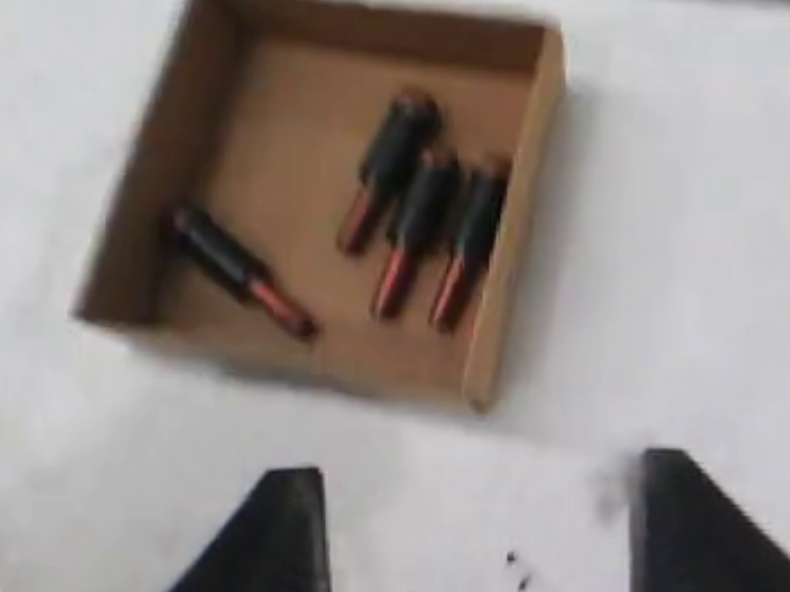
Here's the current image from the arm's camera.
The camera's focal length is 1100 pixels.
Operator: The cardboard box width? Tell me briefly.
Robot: The width of the cardboard box is 5.9 inches.
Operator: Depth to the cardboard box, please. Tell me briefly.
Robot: The cardboard box lies at roughly 17.1 inches from the camera.
